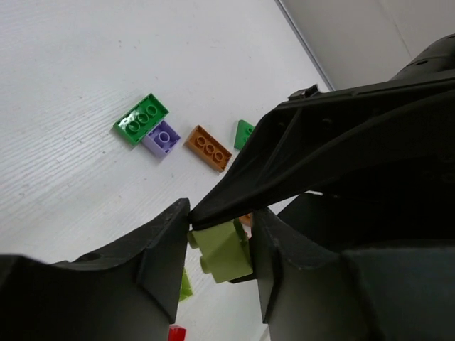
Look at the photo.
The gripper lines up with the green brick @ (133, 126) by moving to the left.
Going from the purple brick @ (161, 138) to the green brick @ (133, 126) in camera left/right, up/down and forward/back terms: 3.0 cm left, 1.3 cm up and 1.3 cm back.
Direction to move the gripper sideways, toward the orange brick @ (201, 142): left.
